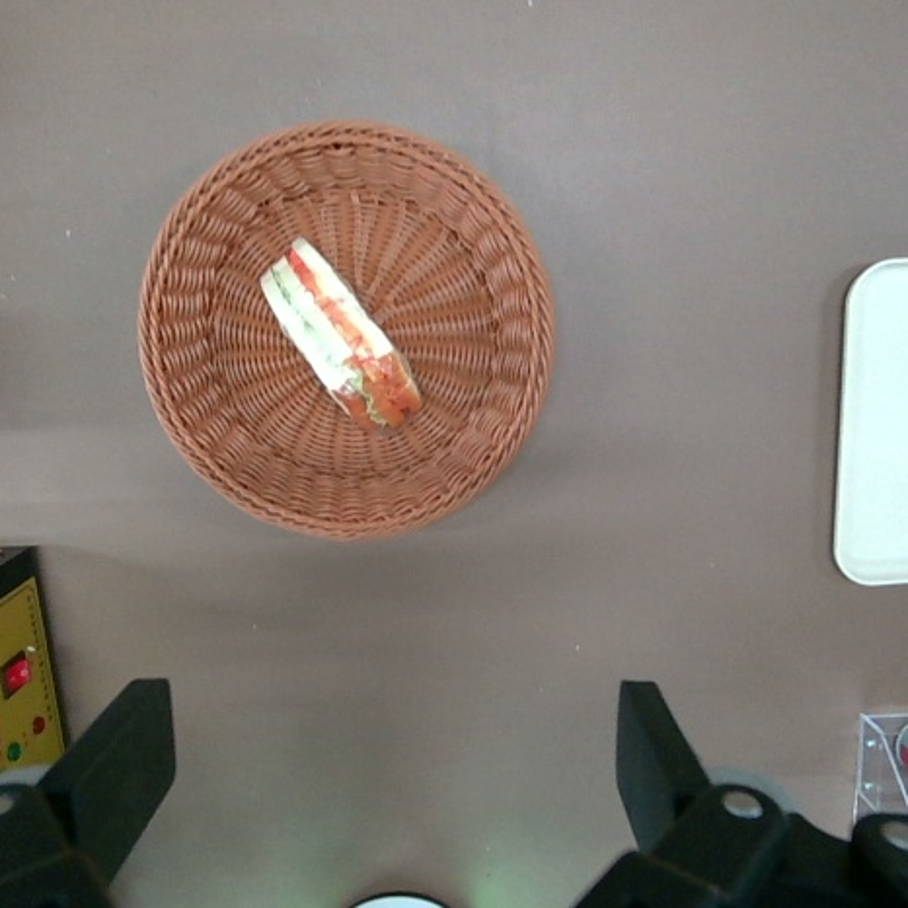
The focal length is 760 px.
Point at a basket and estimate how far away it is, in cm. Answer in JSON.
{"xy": [437, 254], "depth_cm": 56.7}
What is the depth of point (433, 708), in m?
0.659
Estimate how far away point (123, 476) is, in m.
0.611
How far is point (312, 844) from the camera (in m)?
0.685
